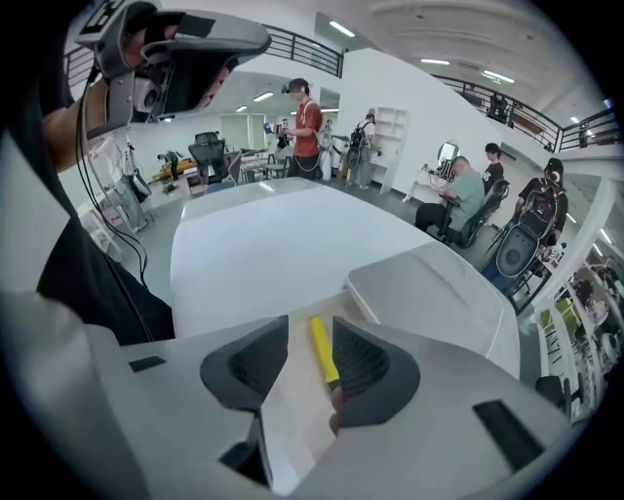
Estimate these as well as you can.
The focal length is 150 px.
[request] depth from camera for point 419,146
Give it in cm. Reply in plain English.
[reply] The camera is separated from point 419,146 by 222.9 cm.
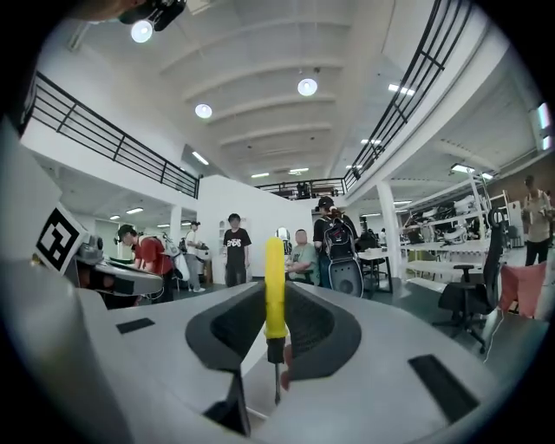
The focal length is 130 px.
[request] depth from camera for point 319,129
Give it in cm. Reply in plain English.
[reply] The camera is separated from point 319,129 by 490.2 cm.
